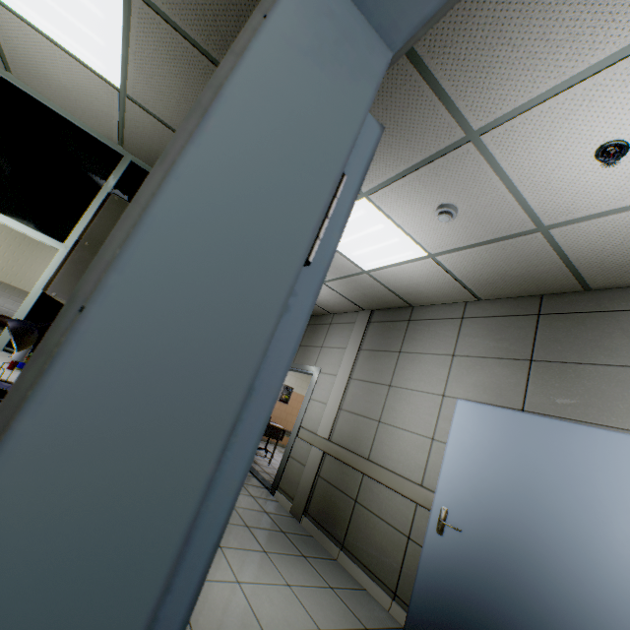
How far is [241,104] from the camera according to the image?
415 mm

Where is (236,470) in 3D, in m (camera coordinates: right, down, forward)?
(-0.12, 0.24, 0.49)

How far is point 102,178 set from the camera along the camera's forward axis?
11.1 ft

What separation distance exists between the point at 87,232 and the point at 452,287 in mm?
3507

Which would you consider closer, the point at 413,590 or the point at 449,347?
the point at 413,590

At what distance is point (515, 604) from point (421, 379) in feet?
6.82

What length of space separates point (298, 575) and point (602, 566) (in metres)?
2.37

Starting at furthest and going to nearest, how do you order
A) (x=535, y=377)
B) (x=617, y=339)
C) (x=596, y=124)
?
(x=535, y=377)
(x=617, y=339)
(x=596, y=124)

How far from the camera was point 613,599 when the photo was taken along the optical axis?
6.27ft

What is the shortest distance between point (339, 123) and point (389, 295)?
4.11 m

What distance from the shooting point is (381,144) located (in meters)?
2.23

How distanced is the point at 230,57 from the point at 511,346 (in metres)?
3.53

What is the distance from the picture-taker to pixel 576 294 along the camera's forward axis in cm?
295

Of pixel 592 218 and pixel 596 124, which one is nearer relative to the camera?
pixel 596 124

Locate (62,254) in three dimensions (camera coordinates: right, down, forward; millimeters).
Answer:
(-2528, -606, 3154)

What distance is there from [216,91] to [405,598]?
3.96m

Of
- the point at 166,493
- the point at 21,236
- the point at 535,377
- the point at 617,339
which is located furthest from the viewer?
the point at 21,236

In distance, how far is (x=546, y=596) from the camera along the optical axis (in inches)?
83.3

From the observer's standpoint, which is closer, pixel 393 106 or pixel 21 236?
pixel 393 106

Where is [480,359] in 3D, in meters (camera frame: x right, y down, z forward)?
(1.79, 0.48, 3.39)

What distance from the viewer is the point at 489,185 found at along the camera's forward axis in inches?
87.5

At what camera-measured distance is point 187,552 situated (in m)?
0.45

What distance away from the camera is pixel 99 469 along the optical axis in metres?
0.31
